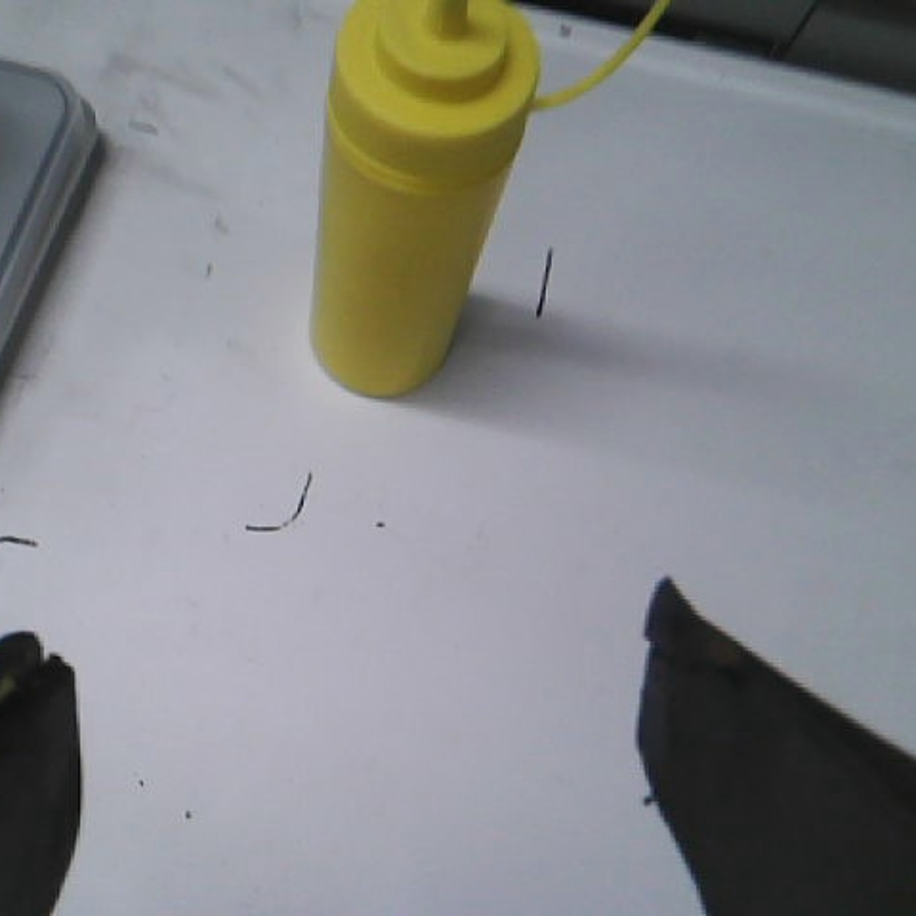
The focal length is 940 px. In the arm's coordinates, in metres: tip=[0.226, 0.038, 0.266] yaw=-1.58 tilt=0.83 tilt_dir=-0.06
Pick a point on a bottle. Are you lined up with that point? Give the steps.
Bottle: pixel (436, 77)
Where the gripper would land, going straight down: (325, 840)
Gap right in the image: about 0.030 m
Gap up in the image: about 0.181 m
Image right, in the arm's axes = (cos(yaw), sin(yaw)) = (cos(-1.58), sin(-1.58)) = (-0.009, -1.000)
Image up, in the arm's axes = (-sin(yaw), cos(yaw)) = (1.000, -0.009)
Move = gap right * image right + gap up * image up = 0.030 * (-0.009, -1.000) + 0.181 * (1.000, -0.009) = (0.181, -0.032) m
Goal = tip + move = (0.226, 0.038) + (0.181, -0.032) = (0.407, 0.006) m
Length of the move = sqrt(0.181^2 + (-0.032)^2) = 0.184 m
Lined up (within 0.02 m)? 0.184 >= 0.02, so no
